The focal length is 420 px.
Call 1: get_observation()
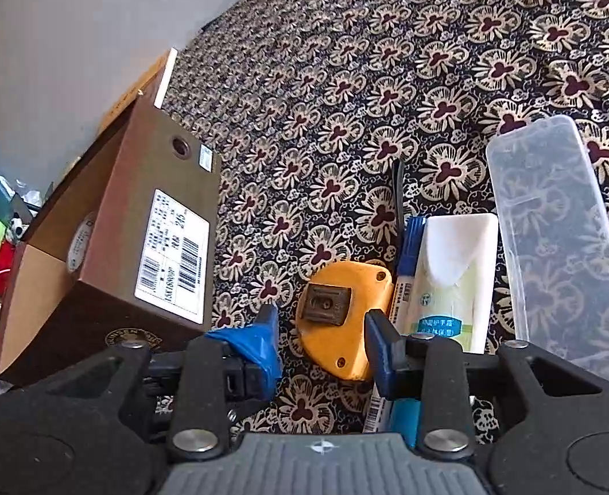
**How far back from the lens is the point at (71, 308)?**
The point at (71, 308) is at a depth of 10.5 inches.

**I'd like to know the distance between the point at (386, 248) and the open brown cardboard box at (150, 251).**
The straight-line distance between the point at (386, 248) and the open brown cardboard box at (150, 251) is 6.7 inches.

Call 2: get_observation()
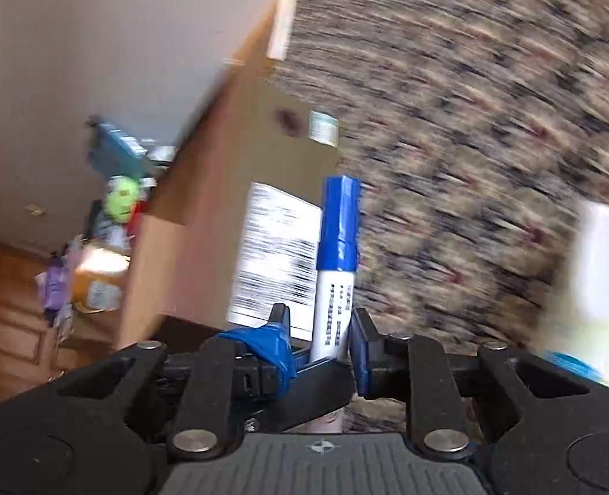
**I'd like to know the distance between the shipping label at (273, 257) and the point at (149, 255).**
The point at (149, 255) lies at a distance from the shipping label at (273, 257) of about 13.0 inches.

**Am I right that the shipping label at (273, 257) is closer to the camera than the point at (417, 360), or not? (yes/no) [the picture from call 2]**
No.

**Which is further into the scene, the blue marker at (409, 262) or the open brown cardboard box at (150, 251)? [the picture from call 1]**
Seen from the camera, of the blue marker at (409, 262) and the open brown cardboard box at (150, 251) the further one is the open brown cardboard box.

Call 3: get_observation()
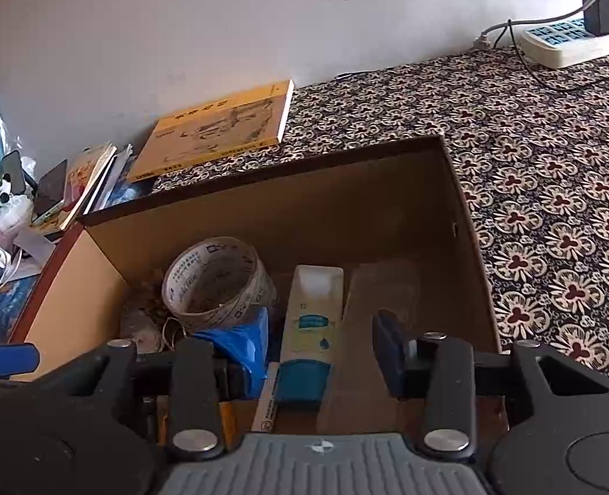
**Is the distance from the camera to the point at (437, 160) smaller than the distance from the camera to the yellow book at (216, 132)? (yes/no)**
Yes.

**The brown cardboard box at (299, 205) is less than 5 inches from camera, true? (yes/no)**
No.

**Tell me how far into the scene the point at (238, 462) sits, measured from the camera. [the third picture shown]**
Seen from the camera, the point at (238, 462) lies at a depth of 2.1 inches.

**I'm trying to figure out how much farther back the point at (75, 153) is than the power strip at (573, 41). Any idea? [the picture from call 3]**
The point at (75, 153) is farther from the camera than the power strip at (573, 41) by 13.0 inches.

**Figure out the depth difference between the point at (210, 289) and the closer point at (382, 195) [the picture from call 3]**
Along the viewing axis, the point at (210, 289) lies beyond the point at (382, 195) by 2.3 inches.

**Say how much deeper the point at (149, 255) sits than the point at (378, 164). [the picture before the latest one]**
From the camera, the point at (149, 255) is more distant than the point at (378, 164) by 10.1 inches.

